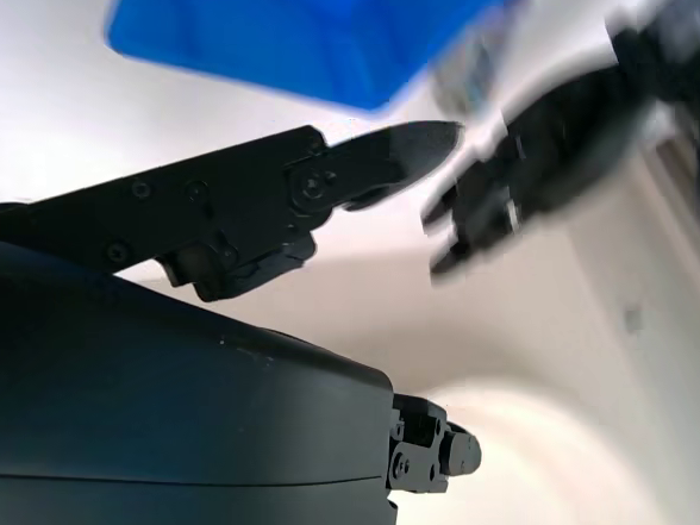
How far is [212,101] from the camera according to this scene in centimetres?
30.7

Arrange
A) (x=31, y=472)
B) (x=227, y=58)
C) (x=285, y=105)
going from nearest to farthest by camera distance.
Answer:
(x=31, y=472) < (x=227, y=58) < (x=285, y=105)

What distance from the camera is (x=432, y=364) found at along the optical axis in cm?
64.9

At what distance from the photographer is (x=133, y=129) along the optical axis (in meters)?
0.31

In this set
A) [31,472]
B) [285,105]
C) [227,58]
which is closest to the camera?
[31,472]

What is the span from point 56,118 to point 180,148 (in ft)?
0.25

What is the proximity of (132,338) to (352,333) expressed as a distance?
0.55m

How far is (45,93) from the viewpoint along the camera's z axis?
0.27 meters

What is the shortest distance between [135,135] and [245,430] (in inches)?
11.91

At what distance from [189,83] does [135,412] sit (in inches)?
10.85

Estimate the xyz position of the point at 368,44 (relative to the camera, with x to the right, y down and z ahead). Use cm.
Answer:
(1.1, -13.3, 28.2)

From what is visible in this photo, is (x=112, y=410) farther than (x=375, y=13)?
No

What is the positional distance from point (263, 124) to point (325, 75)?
0.10 metres

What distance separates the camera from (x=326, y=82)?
0.26 metres

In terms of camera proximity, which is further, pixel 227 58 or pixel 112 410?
pixel 227 58

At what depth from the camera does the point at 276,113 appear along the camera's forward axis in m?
0.33

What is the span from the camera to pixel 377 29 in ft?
0.91

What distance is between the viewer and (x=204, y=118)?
31.8cm

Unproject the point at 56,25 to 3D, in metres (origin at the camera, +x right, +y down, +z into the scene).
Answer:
(-0.148, -0.119, 0.235)

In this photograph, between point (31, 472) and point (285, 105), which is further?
point (285, 105)

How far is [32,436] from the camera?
1.95 inches

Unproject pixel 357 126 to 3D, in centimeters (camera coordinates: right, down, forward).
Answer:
(0.6, -10.8, 37.1)

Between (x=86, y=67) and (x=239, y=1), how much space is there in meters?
0.10
